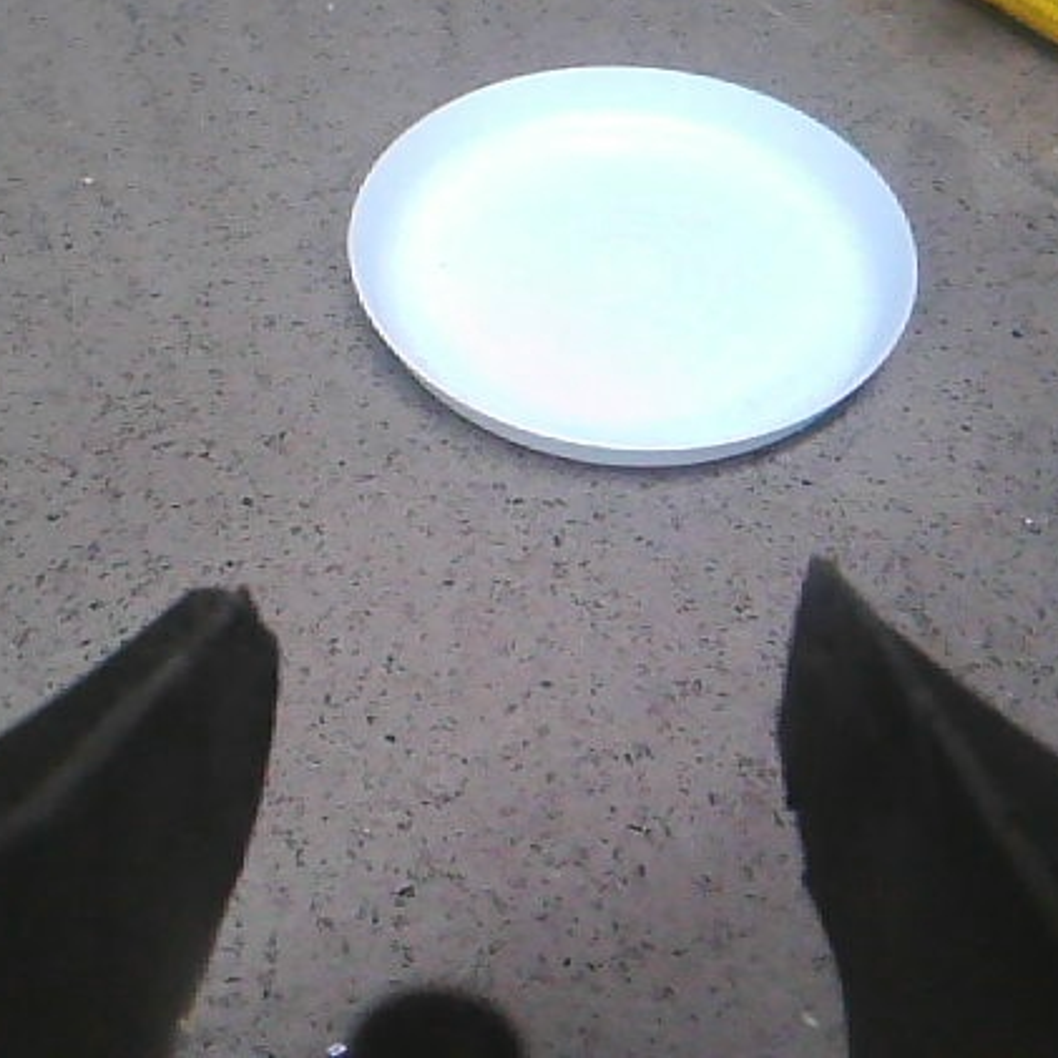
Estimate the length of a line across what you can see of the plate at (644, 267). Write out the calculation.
Real span ≈ 17.9 cm
Opposite edges: (353, 266), (916, 266)
Span in the image = 916 - 353 = 563 px
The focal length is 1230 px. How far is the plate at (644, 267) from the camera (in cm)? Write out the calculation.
Depth = focal length · real span / span in the image = 1230 · 17.9 / 563 = 39.1 cm
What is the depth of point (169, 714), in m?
0.093
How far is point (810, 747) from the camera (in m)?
0.112
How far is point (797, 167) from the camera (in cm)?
43.9
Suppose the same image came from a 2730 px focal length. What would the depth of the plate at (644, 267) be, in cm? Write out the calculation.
Depth = focal length · real span / span in the image = 2730 · 17.9 / 563 = 86.8 cm
